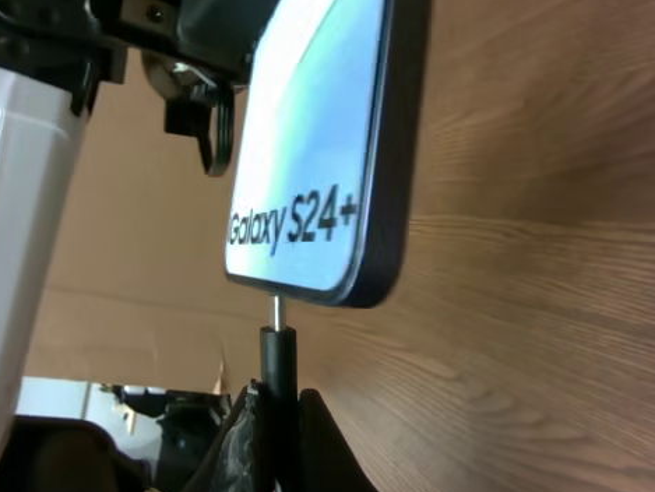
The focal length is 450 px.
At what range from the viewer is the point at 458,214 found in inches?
20.25

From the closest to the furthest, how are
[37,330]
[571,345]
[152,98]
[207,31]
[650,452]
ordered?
[207,31]
[650,452]
[571,345]
[37,330]
[152,98]

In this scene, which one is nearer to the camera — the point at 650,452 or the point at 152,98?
the point at 650,452

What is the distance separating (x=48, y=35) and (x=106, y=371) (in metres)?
0.696

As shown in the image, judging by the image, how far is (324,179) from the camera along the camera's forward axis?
72 millimetres

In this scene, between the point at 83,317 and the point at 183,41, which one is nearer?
the point at 183,41

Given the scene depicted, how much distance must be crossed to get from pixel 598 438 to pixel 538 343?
8.2cm

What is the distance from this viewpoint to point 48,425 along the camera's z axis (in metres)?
0.260

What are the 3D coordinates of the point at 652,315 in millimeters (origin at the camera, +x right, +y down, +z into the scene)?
(225, 48, 329)

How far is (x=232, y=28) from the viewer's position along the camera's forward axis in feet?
0.413

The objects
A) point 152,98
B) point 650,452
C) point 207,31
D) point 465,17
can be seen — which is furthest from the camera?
point 152,98

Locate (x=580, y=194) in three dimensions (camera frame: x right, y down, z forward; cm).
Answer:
(21.0, -4.3, 39.2)

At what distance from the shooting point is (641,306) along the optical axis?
1.103 ft

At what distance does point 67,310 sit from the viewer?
0.713 meters

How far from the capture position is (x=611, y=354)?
0.349 meters

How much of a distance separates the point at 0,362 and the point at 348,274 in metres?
0.204

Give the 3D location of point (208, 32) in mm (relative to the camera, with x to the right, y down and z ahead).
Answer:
(-34, -61, 127)

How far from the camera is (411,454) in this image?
514 millimetres

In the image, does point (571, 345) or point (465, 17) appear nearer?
point (571, 345)

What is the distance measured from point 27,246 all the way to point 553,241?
393 mm

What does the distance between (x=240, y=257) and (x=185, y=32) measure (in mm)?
70

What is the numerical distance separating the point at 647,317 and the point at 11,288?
0.392 metres

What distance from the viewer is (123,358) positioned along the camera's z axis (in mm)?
757
